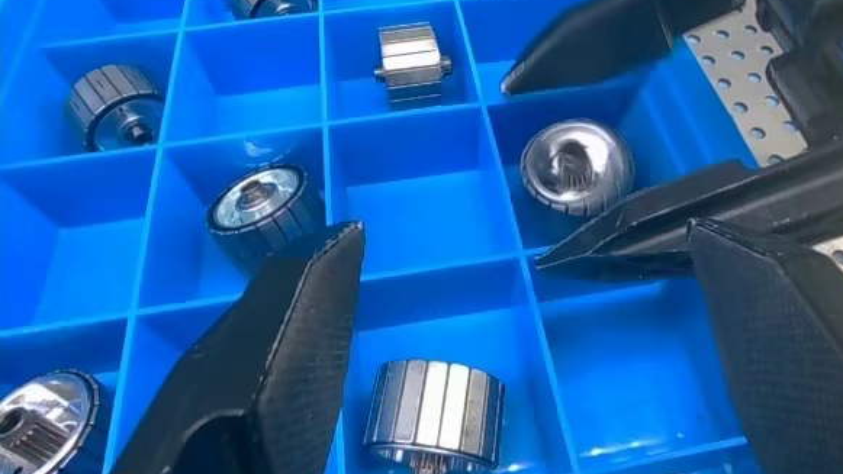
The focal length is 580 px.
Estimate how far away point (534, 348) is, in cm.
15.3
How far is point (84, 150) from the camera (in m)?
0.20
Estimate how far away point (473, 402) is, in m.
0.14
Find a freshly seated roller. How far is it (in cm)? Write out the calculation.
Position in the image: (575, 165)
Endpoints: (520, 167), (630, 167)
Span in the image = 630 - 520 = 110 px
Actual span ~ 3.5 cm
Depth = focal length * actual span / span in the image = 580 * 3.5 / 110 = 18.5 cm
